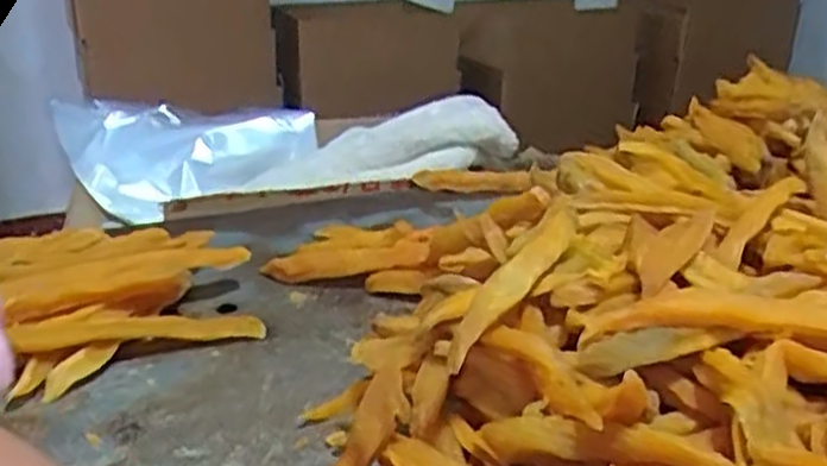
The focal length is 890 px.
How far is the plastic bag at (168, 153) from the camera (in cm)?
100.5
